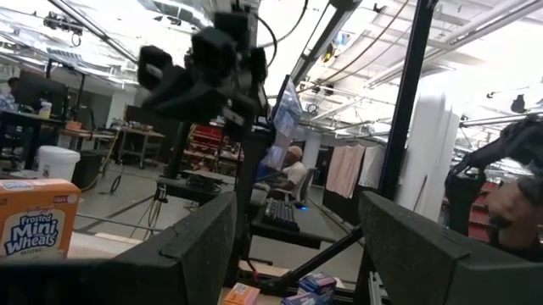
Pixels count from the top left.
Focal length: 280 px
Operator: What is the remaining forward travel for the fingers to reach the orange box seen at x=33, y=215, in meters?
Robot: 0.143
Operator: quick check: the orange box seen at x=33, y=215 left or right of the tool tip
Robot: left
Operator: by how far is the orange box seen at x=33, y=215 above or below the gripper axis in the wrist cam image
Give it in meters. Use signs: + is down.
Robot: 0.098
